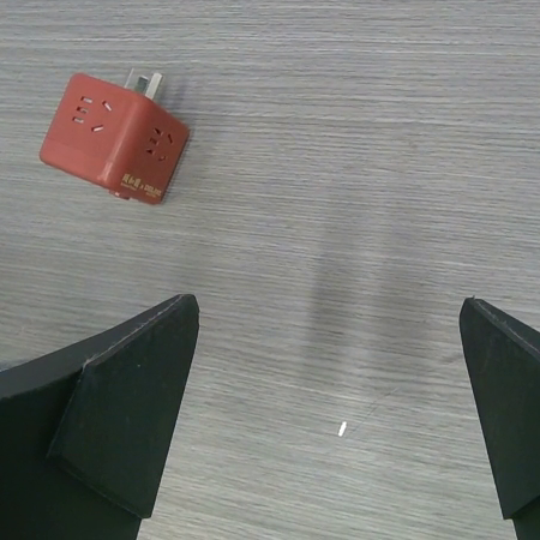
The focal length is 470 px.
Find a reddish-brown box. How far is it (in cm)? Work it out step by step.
Pixel: (111, 137)
Endpoints: (97, 184), (136, 91)
Apparent size = sqrt((136 - 97)**2 + (184 - 91)**2) = 101 px
Actual size ~ 5.7 cm
Depth = focal length * actual size / apparent size = 470 * 5.7 / 101 = 26.5 cm
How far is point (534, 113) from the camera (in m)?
0.28
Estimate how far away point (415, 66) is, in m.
0.29
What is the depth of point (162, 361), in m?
0.12
